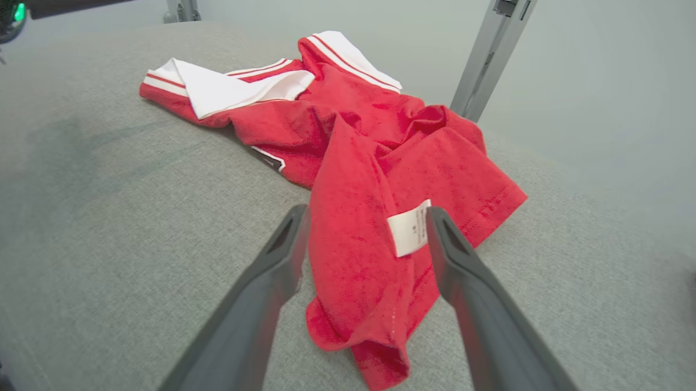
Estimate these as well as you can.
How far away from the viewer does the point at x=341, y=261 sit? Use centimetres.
It's about 17.6 cm away.
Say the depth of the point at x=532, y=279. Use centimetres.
I'd say 21.6 cm.
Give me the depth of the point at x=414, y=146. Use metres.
0.242 m.
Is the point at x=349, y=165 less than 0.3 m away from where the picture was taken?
Yes.
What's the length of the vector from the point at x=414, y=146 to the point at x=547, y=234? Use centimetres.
Somewhere around 14.1 cm.
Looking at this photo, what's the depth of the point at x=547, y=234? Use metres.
It's 0.251 m away.
